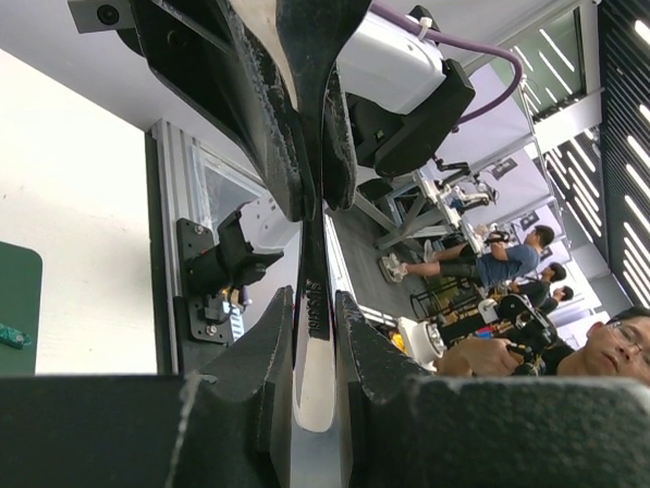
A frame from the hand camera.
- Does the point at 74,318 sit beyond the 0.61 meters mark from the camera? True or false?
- False
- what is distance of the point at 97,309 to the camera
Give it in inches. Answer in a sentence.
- Measured from the camera, the point at 97,309 is 18.6 inches away.
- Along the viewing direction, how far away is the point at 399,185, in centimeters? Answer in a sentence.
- The point at 399,185 is at a depth of 378.4 centimeters.
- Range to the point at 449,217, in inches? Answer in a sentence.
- From where the picture was taken, the point at 449,217 is about 135.9 inches away.
